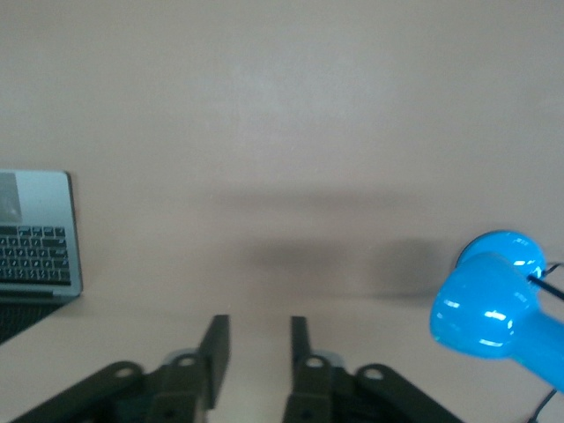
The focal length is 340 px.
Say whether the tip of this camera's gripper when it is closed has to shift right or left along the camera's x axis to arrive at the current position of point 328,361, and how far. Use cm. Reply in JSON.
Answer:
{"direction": "right", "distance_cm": 2.6}

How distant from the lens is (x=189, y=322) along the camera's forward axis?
1.934 ft

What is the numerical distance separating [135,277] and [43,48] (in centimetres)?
37.5

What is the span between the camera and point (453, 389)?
1.979ft

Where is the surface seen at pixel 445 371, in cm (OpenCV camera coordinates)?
(28.4, 28.0, 59.6)

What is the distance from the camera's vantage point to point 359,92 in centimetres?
50.3

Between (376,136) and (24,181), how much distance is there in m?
0.56

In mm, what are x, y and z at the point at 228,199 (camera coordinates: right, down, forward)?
(-88, -21, 542)

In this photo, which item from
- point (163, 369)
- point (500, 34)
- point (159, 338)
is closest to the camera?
point (163, 369)

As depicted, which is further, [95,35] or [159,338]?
[159,338]

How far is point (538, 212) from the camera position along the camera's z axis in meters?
0.53

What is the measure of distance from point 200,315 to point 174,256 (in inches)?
4.39

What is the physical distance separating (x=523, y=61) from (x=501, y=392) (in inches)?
21.76

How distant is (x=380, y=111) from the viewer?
0.51 meters

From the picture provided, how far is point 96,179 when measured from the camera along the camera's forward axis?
541 millimetres

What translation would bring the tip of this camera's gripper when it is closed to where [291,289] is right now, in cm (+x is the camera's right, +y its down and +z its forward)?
(2.3, 6.8, 40.7)

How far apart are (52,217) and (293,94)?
434 millimetres

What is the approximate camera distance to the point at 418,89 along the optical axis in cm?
50.0

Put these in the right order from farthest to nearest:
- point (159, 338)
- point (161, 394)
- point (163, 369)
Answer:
point (159, 338)
point (163, 369)
point (161, 394)

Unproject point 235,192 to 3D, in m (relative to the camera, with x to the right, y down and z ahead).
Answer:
(-0.077, -0.032, 0.540)

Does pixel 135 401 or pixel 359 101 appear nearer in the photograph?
pixel 135 401

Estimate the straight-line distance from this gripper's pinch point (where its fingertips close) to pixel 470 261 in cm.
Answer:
27.3

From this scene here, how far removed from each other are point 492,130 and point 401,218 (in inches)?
7.36

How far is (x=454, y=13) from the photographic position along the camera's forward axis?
477mm

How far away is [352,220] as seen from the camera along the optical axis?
21.41 inches

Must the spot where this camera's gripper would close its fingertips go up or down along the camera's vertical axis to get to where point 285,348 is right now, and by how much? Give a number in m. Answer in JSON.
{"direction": "down", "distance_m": 0.177}

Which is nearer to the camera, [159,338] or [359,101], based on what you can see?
[359,101]
